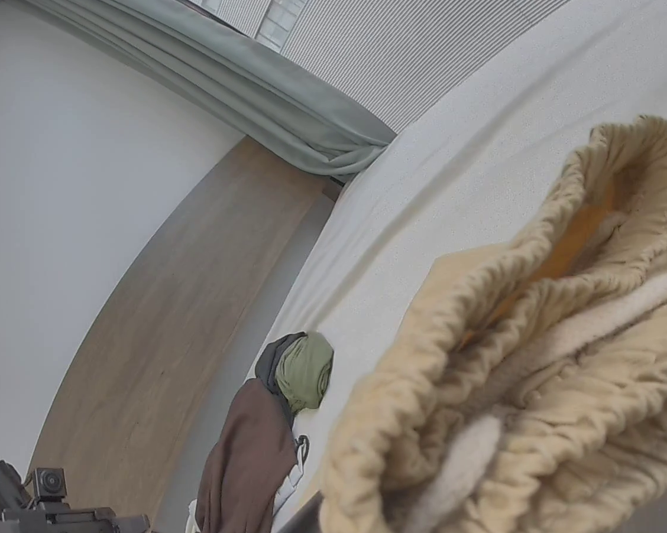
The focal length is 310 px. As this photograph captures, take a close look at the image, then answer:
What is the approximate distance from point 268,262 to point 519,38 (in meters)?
1.011

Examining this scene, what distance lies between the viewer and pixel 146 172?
1.065 metres

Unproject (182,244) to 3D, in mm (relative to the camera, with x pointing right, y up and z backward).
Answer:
(-494, 79, -990)

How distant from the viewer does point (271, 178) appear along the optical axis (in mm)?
1210

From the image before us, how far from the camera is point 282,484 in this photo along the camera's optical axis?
1.054ft

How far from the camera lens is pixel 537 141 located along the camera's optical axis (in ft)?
0.880

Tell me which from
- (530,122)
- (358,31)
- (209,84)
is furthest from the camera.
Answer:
(209,84)

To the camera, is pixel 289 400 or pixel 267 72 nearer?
pixel 289 400

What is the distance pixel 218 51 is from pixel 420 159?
0.900 metres

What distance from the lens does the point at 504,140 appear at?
333 millimetres

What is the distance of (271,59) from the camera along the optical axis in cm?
102.3

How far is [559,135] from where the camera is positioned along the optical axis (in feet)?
0.788

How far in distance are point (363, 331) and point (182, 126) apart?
1.240 meters

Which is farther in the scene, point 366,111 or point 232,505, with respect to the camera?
point 366,111

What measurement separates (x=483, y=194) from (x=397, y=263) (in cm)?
14.4

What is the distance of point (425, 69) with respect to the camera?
0.943 m

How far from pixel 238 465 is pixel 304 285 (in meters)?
0.504

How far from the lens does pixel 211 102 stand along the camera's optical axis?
3.799 feet

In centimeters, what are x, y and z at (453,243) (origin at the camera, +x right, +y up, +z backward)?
(12.3, 2.6, -30.2)

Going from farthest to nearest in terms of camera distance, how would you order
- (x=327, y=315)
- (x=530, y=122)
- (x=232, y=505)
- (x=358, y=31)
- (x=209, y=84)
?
(x=209, y=84)
(x=358, y=31)
(x=327, y=315)
(x=232, y=505)
(x=530, y=122)

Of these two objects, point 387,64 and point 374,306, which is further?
point 387,64

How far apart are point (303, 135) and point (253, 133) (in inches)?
8.10

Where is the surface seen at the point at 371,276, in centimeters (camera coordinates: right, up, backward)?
(5.6, -1.5, -45.4)
